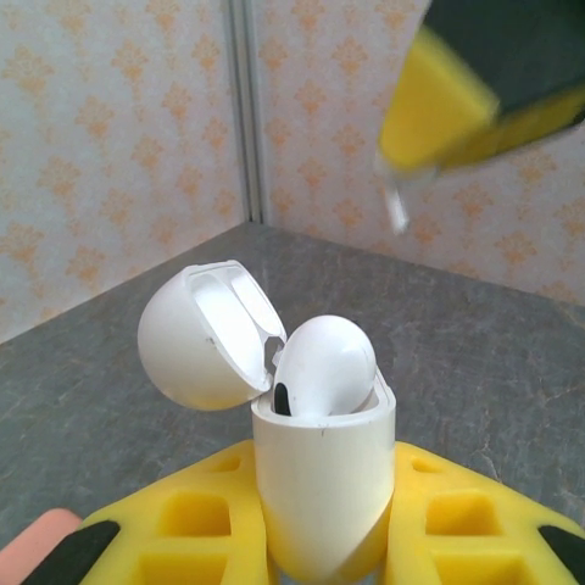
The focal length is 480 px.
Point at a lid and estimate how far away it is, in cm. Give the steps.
Pixel: (209, 323)
Edge pixels: (171, 279), (247, 400)
Size in pixels = sqrt((247 - 171)^2 + (400 - 279)^2) = 143 px
Physical size ≈ 1.9 cm
Depth = focal length * physical size / size in pixels = 480 * 1.9 / 143 = 6.4 cm
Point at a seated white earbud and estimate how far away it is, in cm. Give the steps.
Pixel: (324, 374)
Edge pixels: (277, 366), (375, 366)
Size in pixels = 375 - 277 = 98 px
Physical size ≈ 1.5 cm
Depth = focal length * physical size / size in pixels = 480 * 1.5 / 98 = 7.3 cm
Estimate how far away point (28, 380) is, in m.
0.513
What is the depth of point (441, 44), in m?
0.135
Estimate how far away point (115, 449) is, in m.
0.430
